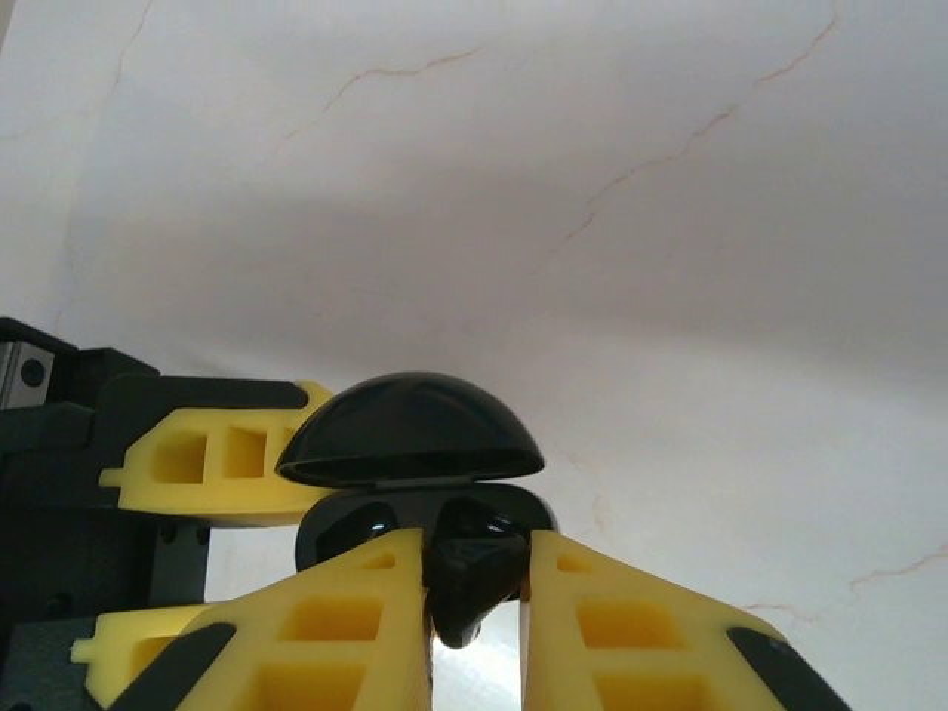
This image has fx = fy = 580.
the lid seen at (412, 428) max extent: 39 mm
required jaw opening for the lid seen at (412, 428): 19 mm
